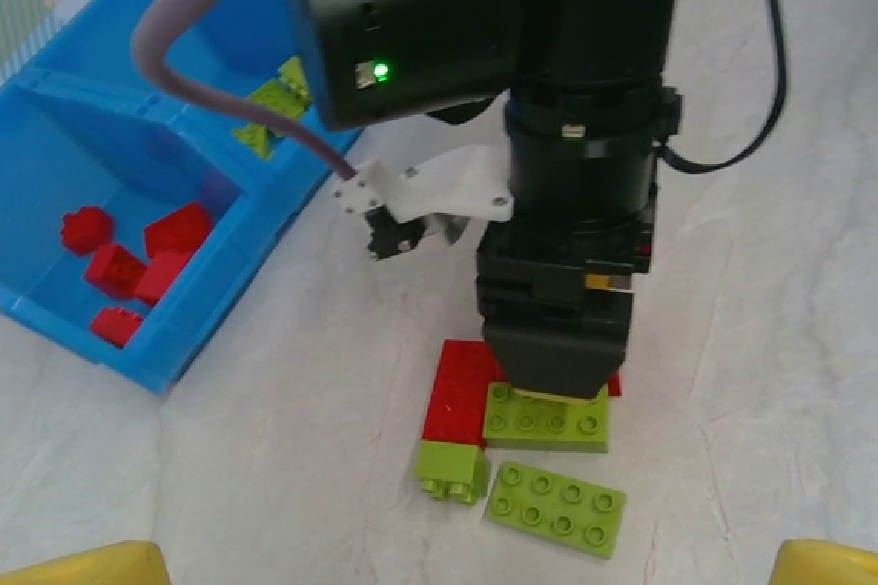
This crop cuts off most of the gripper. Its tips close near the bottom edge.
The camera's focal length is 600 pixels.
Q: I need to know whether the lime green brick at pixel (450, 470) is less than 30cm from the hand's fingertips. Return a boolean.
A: true
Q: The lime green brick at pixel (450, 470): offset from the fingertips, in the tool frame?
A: left: 0.7cm, then down: 11.4cm, then forward: 17.3cm
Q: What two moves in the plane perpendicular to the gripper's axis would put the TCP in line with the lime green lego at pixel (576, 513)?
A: right: 5.4cm, then down: 12.9cm
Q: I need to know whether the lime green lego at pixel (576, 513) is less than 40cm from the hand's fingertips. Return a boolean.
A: true
